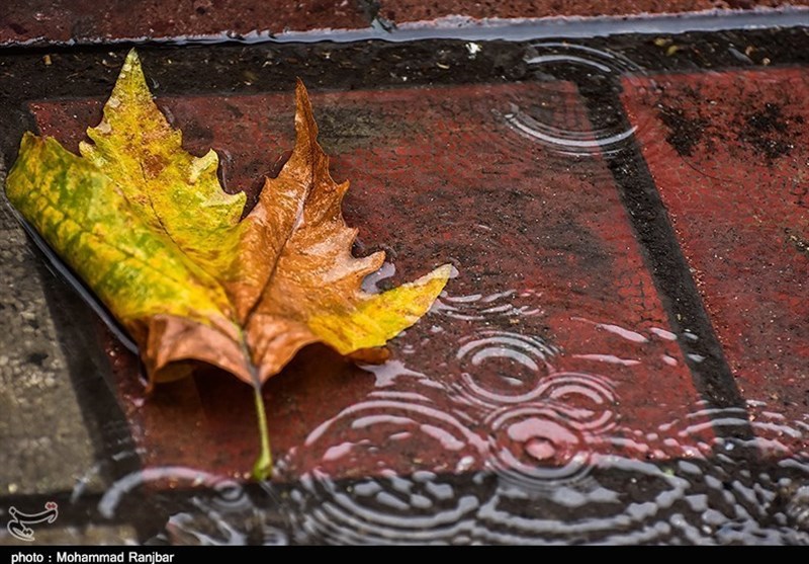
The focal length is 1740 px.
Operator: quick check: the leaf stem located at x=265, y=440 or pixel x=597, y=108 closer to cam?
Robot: The leaf stem located at x=265, y=440 is closer.
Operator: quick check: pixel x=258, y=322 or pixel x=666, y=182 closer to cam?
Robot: Pixel x=258, y=322 is closer.
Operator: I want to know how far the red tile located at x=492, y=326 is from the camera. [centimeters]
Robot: 55.5 cm from the camera.
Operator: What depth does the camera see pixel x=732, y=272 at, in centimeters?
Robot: Around 58.4 cm.
